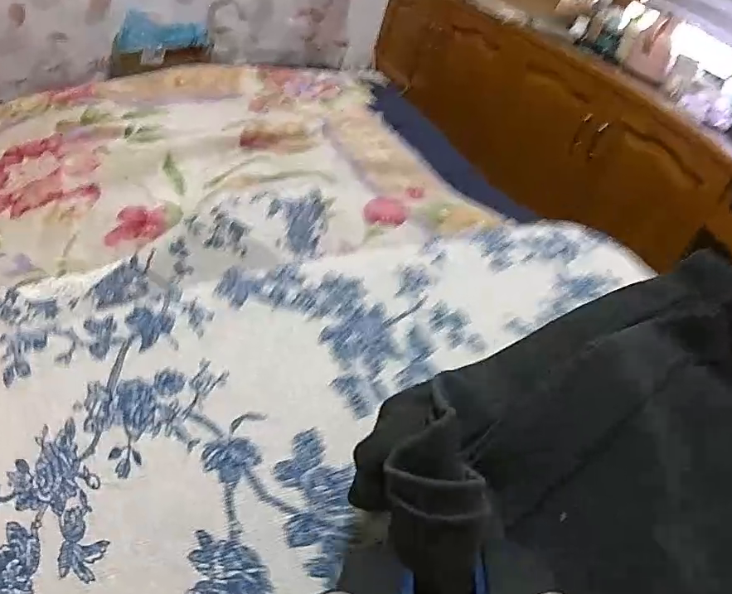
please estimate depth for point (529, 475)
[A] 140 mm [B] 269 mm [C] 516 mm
A
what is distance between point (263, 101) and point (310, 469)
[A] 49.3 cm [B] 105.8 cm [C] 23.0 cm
B
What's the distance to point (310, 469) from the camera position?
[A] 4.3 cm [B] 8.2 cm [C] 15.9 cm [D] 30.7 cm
C
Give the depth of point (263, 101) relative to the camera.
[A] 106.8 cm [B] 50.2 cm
A
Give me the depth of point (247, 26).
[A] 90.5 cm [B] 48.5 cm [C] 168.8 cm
C
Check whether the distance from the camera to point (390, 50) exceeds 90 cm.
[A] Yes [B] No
A
